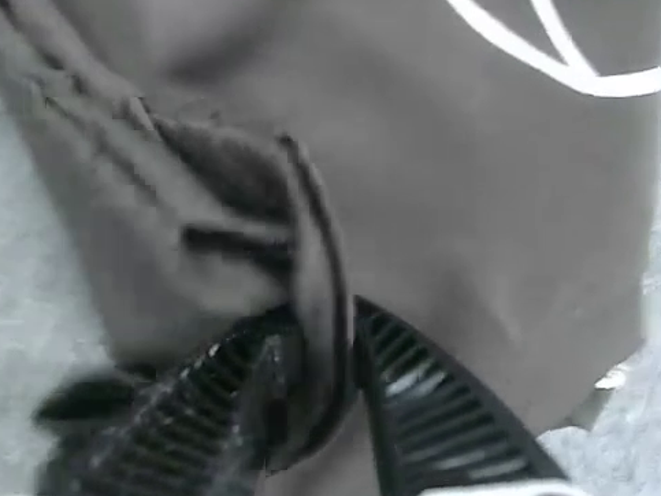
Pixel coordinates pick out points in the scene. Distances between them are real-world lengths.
Q1. Report the point-to-point distance between the spot at <93, 476> and the spot at <334, 335>.
A1. 2.1in

Q2. What's the depth of the spot at <359, 321> in this frame?
A2. 4.8in

Q3. Give me the depth of the spot at <620, 461>.
A3. 9.0in

Q4. please estimate depth for the spot at <93, 476>
A4. 3.3in

Q5. Which is farther out, the spot at <654, 447> or the spot at <334, 335>?
A5. the spot at <654, 447>

Q6. Between the spot at <201, 104> and the spot at <511, 448>, which is further from where the shot was taken?
A6. the spot at <201, 104>

Q7. Measure the straight-line distance from the spot at <201, 104> to the spot at <511, 448>.
A7. 3.5in

